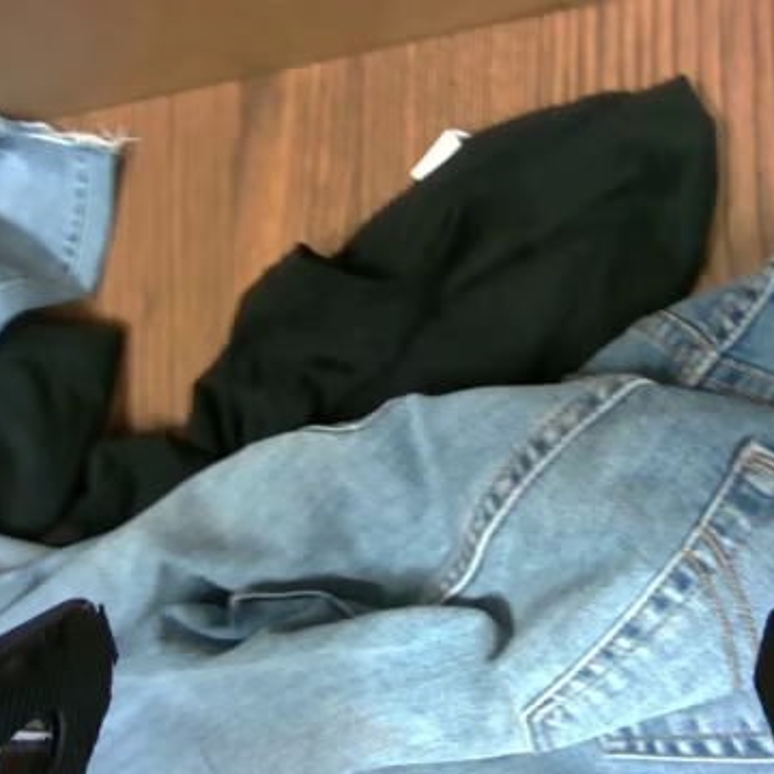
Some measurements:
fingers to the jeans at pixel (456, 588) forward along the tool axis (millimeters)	126
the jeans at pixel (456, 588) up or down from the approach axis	down
